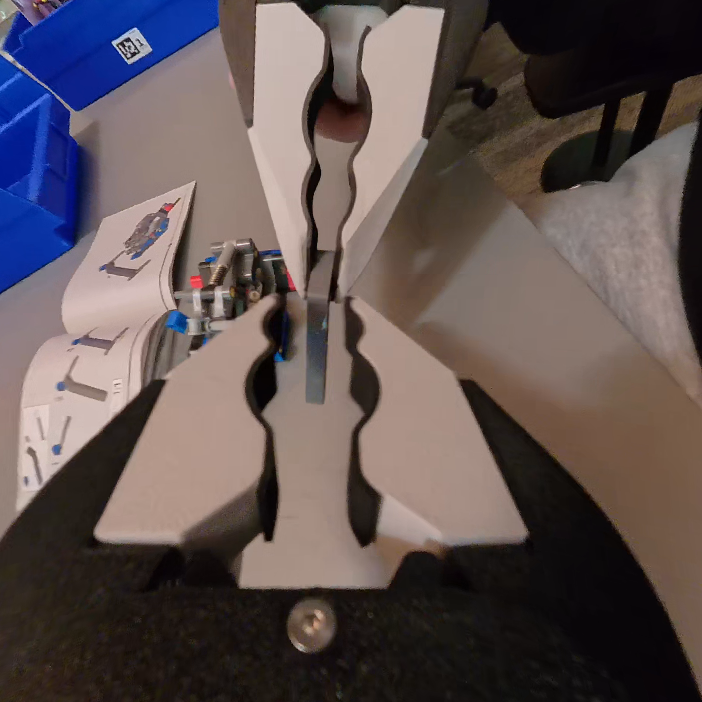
- I need to know which of pixel [207, 242] and pixel [505, 466] is farther from the camera.
- Looks like pixel [207, 242].
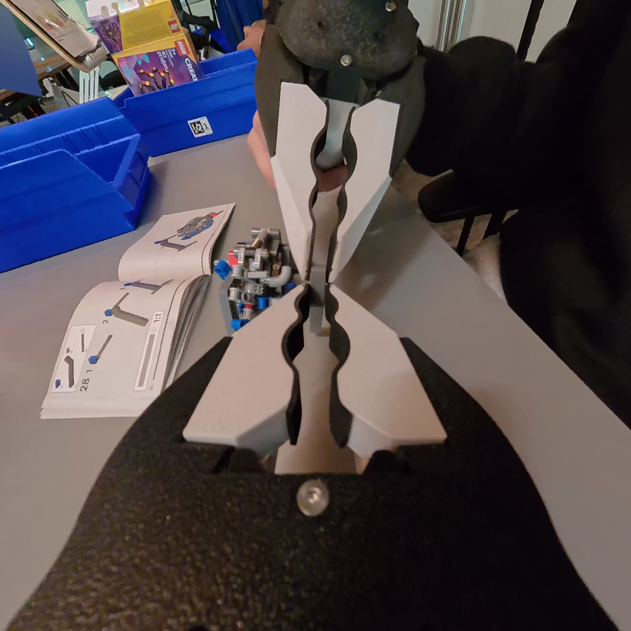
- I need to know which of pixel [105, 476] and pixel [120, 374] is farther from the camera.
- Looks like pixel [120, 374].
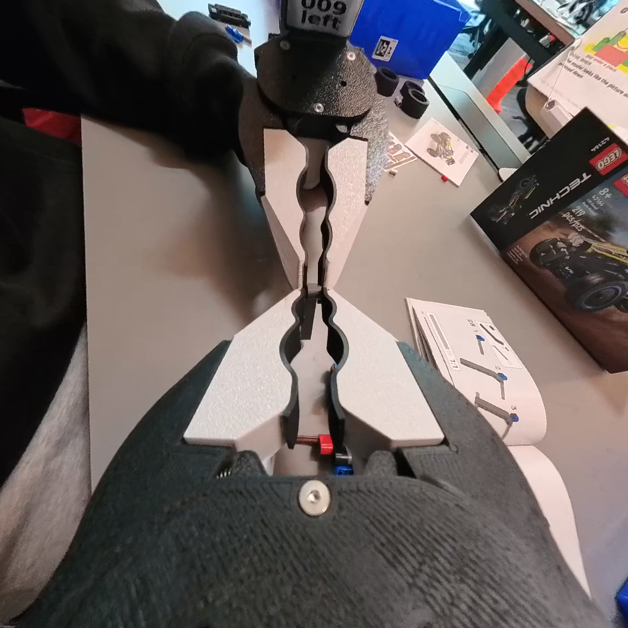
- I need to know which of pixel [315, 49] and pixel [5, 64] is farther from the camera.
- Looks like pixel [5, 64].
